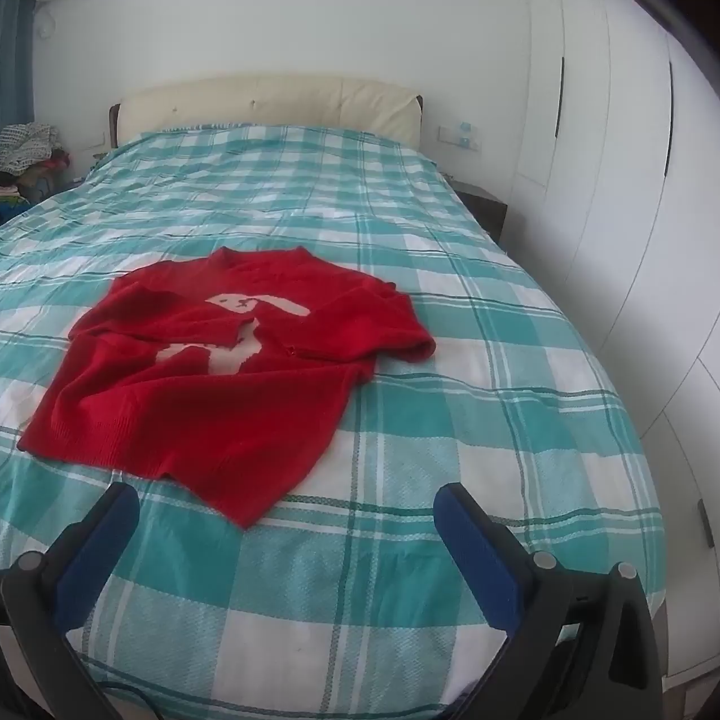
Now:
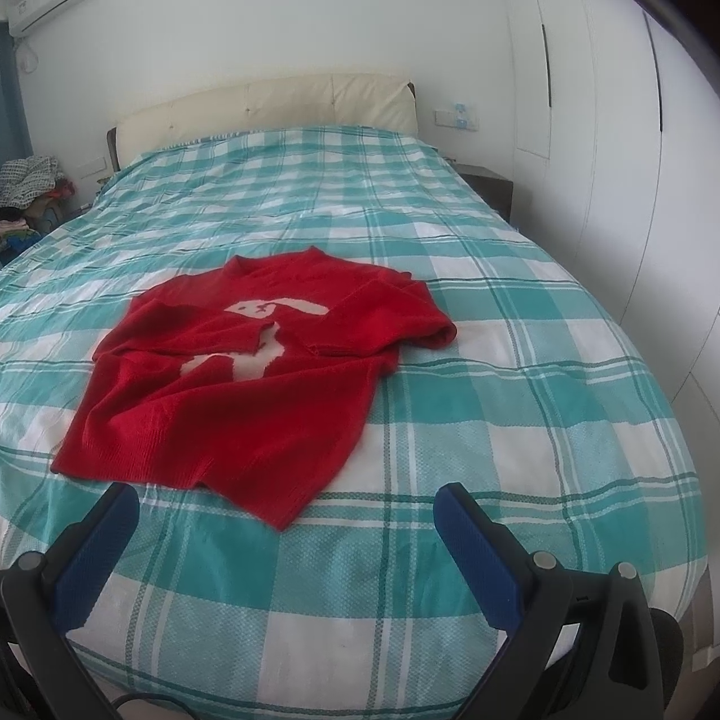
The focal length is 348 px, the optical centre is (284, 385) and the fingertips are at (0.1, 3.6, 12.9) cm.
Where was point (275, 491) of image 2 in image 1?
[242, 490]
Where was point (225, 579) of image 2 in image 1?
[185, 574]
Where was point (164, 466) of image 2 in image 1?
[132, 454]
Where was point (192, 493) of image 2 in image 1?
[158, 484]
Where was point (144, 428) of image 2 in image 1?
[115, 413]
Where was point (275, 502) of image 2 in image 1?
[241, 500]
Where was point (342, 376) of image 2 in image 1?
[317, 380]
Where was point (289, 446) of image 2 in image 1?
[258, 445]
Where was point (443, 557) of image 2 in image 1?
[405, 568]
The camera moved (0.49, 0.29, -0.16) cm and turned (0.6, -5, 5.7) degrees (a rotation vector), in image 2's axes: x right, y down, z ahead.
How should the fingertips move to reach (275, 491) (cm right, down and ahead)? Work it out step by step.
In image 1: (242, 490)
Lens distortion: small
Corrected for the turn = (242, 490) rotated by (-0.6, 5, -5.7) degrees = (283, 496)
Shift in x = 283 - 275 = 8 px, too small to triangulate
Estimated depth: about 26.3 cm
Right of the camera: about -0.7 cm
Down from the camera: about 8.3 cm
Offset = (right, down, depth) - fingertips = (-0.7, 8.3, 26.3) - (0.1, 3.6, 12.9) = (-0.8, 4.7, 13.4) cm
Between the fingers? no
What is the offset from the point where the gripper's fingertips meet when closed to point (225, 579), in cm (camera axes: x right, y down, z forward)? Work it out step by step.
In image 1: (185, 574)
Lens distortion: too large to triangulate
Estimated depth: about 22.4 cm
Right of the camera: about -4.3 cm
Down from the camera: about 14.2 cm
Offset = (right, down, depth) - fingertips = (-4.3, 14.2, 22.4) - (0.1, 3.6, 12.9) = (-4.4, 10.6, 9.5) cm
Between the fingers? no
